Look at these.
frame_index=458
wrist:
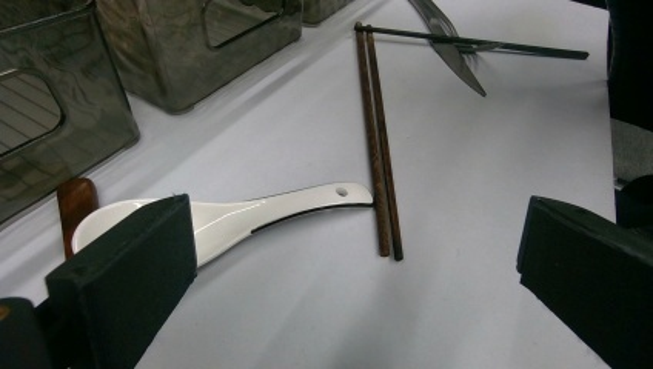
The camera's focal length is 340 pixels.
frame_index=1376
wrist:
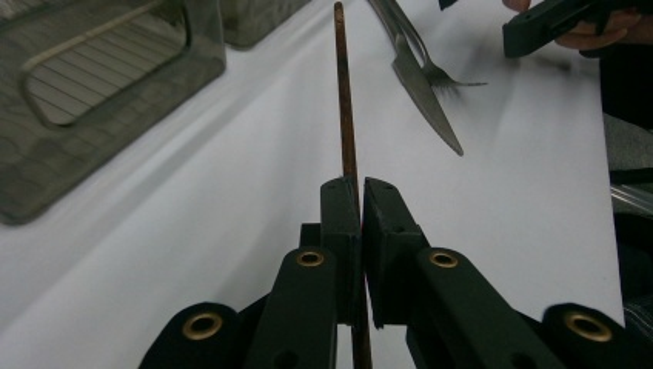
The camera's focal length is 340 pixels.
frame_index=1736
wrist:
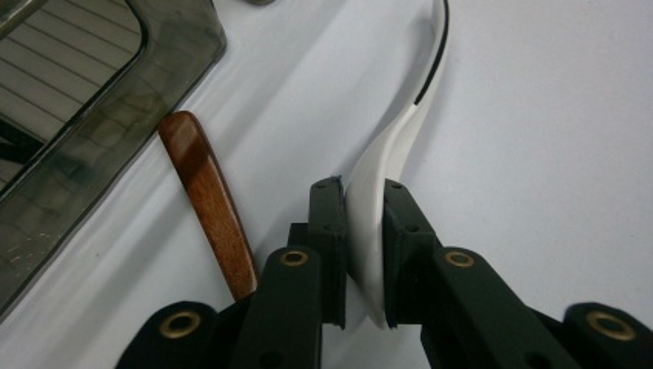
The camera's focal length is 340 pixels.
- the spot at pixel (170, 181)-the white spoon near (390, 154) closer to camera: The white spoon near (390, 154)
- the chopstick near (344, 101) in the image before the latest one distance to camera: 13.9 cm
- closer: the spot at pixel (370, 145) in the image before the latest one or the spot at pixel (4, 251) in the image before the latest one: The spot at pixel (4, 251) in the image before the latest one
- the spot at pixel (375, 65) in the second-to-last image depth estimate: 25.8 cm
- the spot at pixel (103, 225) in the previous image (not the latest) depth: 15.2 cm
